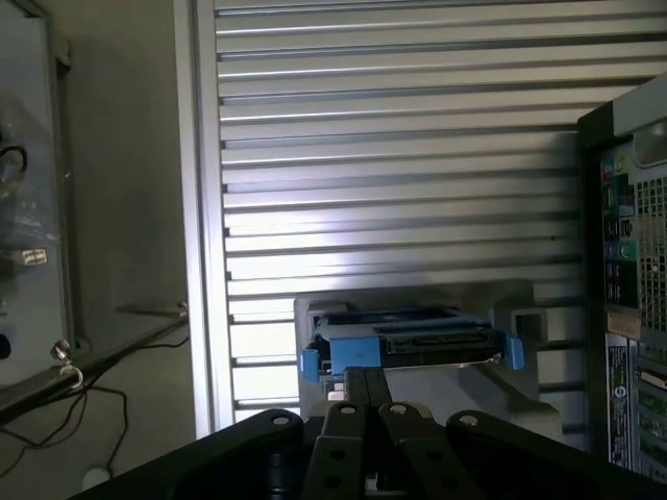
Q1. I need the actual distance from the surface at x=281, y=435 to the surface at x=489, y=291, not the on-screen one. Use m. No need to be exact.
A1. Close to 0.32 m.

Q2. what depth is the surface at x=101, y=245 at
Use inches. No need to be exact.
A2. I'd estimate 48 in.

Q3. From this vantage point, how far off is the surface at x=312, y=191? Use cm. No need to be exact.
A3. Somewhere near 37 cm.

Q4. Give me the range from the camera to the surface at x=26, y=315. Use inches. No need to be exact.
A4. I'd say 42 in.

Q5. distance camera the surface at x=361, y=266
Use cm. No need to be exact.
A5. Around 37 cm.

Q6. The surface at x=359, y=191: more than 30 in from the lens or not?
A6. no

